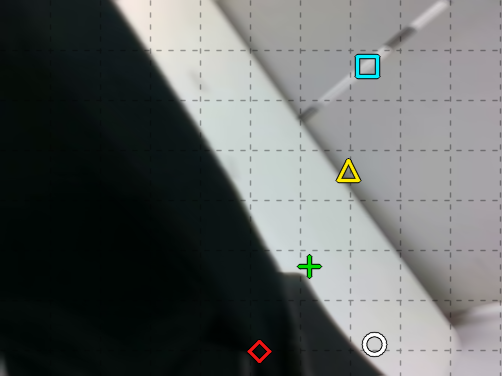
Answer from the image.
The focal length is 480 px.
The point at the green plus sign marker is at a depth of 25.6 inches.
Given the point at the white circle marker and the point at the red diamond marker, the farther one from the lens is the point at the white circle marker.
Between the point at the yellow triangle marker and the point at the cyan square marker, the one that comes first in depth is the point at the cyan square marker.
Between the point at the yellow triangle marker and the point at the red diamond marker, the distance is 26.4 inches.
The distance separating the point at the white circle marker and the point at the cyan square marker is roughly 14.8 inches.
